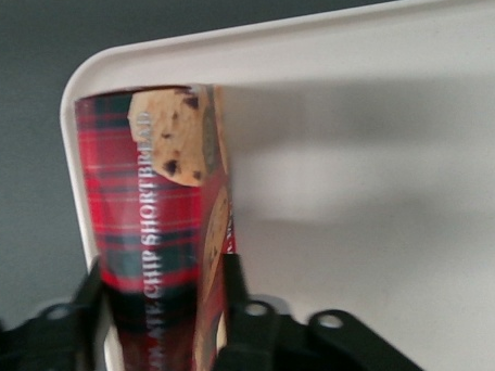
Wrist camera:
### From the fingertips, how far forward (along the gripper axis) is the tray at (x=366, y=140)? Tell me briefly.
Still 33 mm.

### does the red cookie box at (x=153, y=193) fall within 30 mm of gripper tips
Nope

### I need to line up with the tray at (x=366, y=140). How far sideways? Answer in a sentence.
It's 89 mm right.

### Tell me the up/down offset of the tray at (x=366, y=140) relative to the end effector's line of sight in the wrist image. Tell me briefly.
Estimate: 45 mm up.

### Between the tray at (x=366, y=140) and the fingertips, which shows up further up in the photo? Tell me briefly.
The tray at (x=366, y=140) is further up in the photo.

